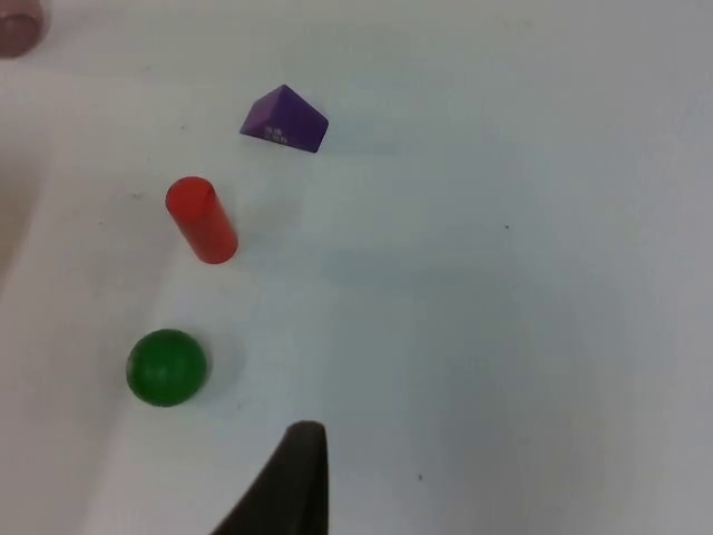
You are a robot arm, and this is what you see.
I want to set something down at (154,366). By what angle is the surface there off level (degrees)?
19 degrees
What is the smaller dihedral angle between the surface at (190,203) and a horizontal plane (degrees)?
5 degrees
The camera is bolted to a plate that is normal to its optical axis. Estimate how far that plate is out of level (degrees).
27 degrees
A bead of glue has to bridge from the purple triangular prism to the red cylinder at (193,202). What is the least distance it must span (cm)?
7 centimeters
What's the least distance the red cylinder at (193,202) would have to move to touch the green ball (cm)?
6 centimeters
